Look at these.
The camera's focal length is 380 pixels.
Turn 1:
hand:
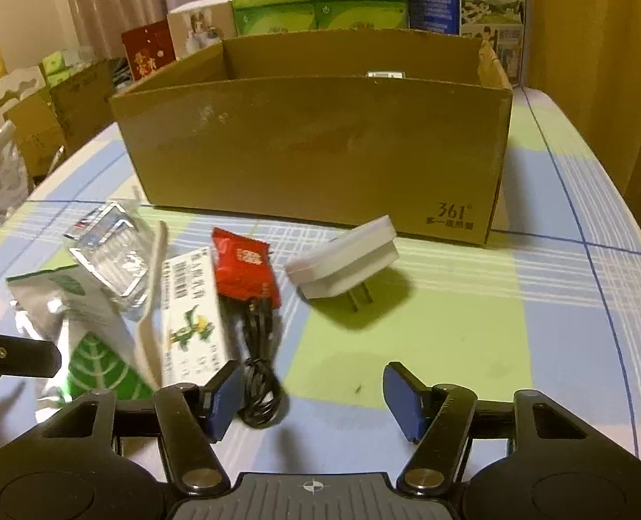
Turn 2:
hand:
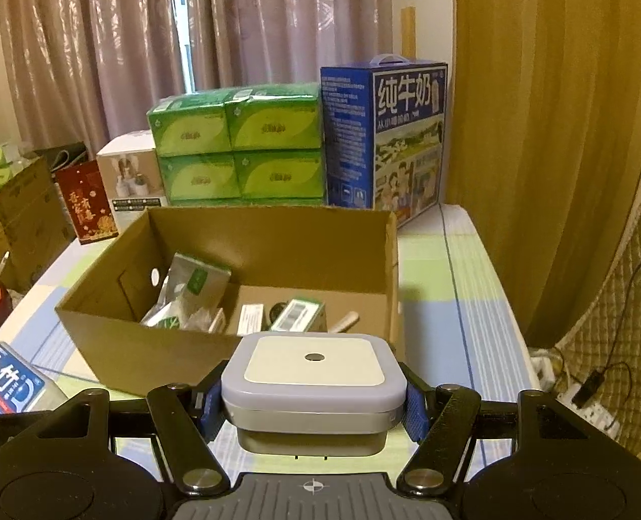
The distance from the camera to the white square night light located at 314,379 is 10.2 cm.
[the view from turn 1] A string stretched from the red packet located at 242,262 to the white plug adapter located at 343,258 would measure 8.1 cm.
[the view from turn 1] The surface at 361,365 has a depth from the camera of 21.7 cm.
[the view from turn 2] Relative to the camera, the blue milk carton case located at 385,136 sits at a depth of 51.7 cm.
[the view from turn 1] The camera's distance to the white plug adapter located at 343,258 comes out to 21.4 cm.
